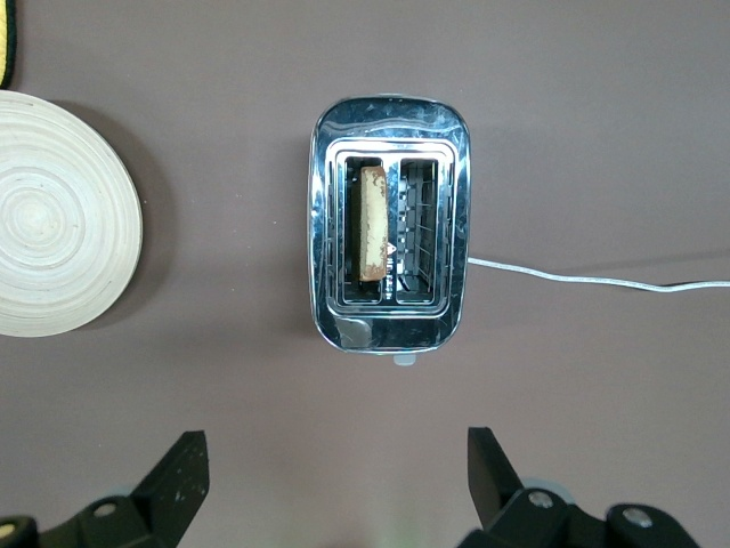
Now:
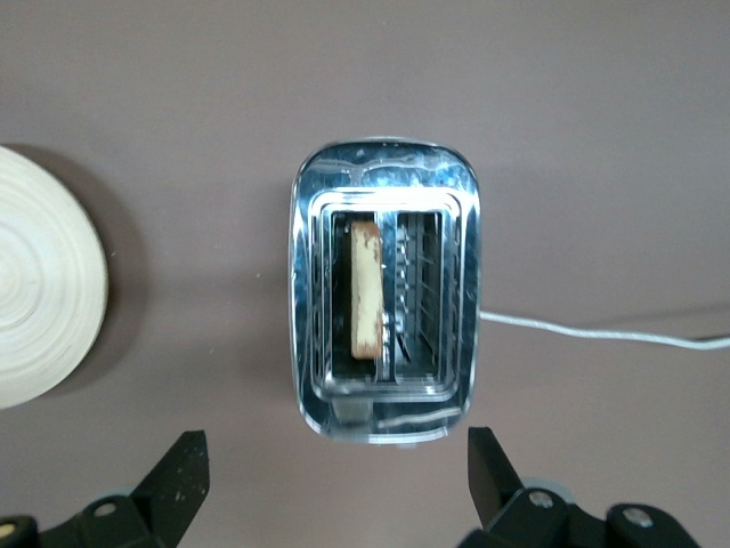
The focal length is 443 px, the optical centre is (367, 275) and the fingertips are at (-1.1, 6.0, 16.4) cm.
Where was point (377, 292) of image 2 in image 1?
[383, 222]
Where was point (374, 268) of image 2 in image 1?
[381, 202]
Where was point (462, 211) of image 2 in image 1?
[455, 159]
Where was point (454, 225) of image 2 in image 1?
[448, 170]
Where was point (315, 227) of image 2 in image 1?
[331, 171]
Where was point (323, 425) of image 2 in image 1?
[335, 339]
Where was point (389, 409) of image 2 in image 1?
[391, 324]
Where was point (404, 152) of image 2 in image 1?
[407, 107]
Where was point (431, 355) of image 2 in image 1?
[427, 287]
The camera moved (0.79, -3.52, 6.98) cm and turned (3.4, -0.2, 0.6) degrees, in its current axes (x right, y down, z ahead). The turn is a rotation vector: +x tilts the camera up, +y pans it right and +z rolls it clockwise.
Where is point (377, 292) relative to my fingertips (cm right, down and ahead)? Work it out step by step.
Match in image 1: (383, 222)
Lens distortion: small
Without the rotation = (383, 222) rotated by (-3.4, 0.2, -0.6) degrees = (384, 248)
Disparity in y = 248 - 292 = -44 px
Pixels from centre = 248 - 275 = -27 px
Depth = (focal length * move down - pixels from centre * move ahead) / disparity = (443 * (-3.52) - (-27) * 6.98) / (-44) = (-1559.36 - (-188.46)) / (-44) = -1370.9 / (-44) = 31.2 cm
Right of the camera = (x - centre x) * depth / focal length = (377 - 367) * 31.2 / 443 = 0.7 cm
Down from the camera = (y - centre y) * depth / focal length = (292 - 275) * 31.2 / 443 = 1.2 cm
From the fingertips = (right, down, depth) - fingertips = (0.7, 1.2, 31.2) - (-1.1, 6.0, 16.4) = (1.8, -4.8, 14.8) cm
Would the fingertips close on that exact spot? no
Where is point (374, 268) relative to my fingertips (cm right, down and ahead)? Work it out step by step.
Match in image 1: (381, 202)
Lens distortion: small
Without the rotation = (381, 202) rotated by (-3.4, 0.2, -0.6) degrees = (382, 229)
Disparity in y = 229 - 268 = -39 px
Pixels from centre = 229 - 275 = -46 px
Depth = (focal length * move down - pixels from centre * move ahead) / disparity = (443 * (-3.52) - (-46) * 6.98) / (-39) = (-1559.36 - (-321.08)) / (-39) = -1238.28 / (-39) = 31.8 cm
Right of the camera = (x - centre x) * depth / focal length = (374 - 367) * 31.8 / 443 = 0.5 cm
Down from the camera = (y - centre y) * depth / focal length = (268 - 275) * 31.8 / 443 = -0.5 cm
From the fingertips = (right, down, depth) - fingertips = (0.5, -0.5, 31.8) - (-1.1, 6.0, 16.4) = (1.6, -6.5, 15.4) cm
Would the fingertips close on that exact spot? no
